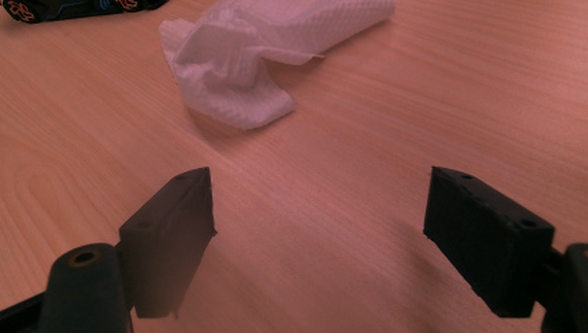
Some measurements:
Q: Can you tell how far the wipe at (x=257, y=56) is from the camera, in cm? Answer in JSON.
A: {"answer_cm": 14.8}
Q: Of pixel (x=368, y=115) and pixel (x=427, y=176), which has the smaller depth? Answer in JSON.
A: {"answer": "pixel (x=427, y=176)"}
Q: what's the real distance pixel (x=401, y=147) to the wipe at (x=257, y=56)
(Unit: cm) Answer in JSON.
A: {"answer_cm": 8.2}
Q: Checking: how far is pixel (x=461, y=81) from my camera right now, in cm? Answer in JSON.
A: {"answer_cm": 15.5}
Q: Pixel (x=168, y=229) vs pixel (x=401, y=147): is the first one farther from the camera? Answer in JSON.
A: {"answer": false}
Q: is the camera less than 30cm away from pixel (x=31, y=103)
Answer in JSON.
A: {"answer": true}
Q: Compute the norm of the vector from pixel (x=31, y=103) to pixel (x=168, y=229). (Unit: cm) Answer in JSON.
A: {"answer_cm": 19.6}
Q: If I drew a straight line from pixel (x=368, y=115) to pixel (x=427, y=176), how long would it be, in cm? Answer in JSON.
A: {"answer_cm": 4.2}
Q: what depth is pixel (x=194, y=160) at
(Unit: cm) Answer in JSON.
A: {"answer_cm": 15.1}
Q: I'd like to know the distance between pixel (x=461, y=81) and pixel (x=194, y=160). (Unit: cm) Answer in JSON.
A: {"answer_cm": 14.2}
